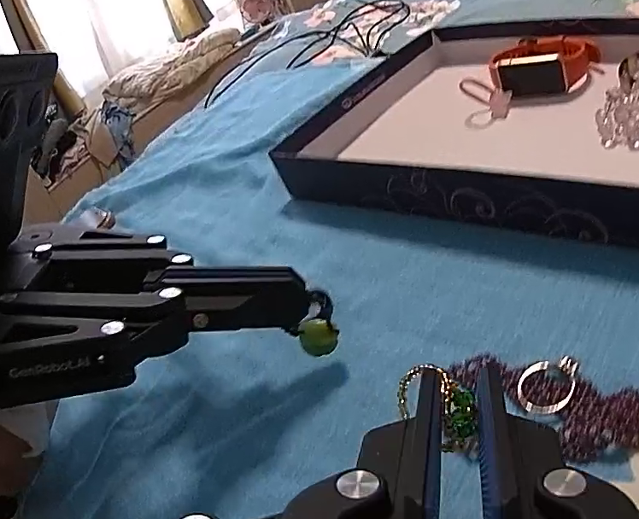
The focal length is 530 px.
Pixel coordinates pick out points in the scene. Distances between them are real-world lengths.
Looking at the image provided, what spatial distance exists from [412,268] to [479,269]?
31 millimetres

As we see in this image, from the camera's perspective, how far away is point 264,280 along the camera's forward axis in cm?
18.5

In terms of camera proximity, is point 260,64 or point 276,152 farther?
point 260,64

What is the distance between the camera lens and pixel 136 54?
7.910 ft

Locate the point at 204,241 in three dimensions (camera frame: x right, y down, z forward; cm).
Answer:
(-7.5, -1.2, 33.6)

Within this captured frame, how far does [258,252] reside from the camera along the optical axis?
29.5 centimetres

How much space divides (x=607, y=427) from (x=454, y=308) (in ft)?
0.261

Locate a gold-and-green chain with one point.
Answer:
(459, 410)

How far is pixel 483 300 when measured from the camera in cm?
19.2

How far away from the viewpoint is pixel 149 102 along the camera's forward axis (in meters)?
2.148

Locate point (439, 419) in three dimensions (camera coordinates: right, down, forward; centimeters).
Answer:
(2.3, 3.3, 10.2)

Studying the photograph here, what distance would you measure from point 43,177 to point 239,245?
6.551ft

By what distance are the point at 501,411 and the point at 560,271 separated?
11.1 cm

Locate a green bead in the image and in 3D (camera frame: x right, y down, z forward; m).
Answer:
(317, 338), at (-0.001, 0.030, 0.199)

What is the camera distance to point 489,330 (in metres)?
0.181

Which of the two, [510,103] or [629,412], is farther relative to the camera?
[510,103]

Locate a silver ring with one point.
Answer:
(546, 389)

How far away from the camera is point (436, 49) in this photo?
0.388 m

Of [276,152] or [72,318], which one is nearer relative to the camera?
[72,318]

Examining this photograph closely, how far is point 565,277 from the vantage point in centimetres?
18.1
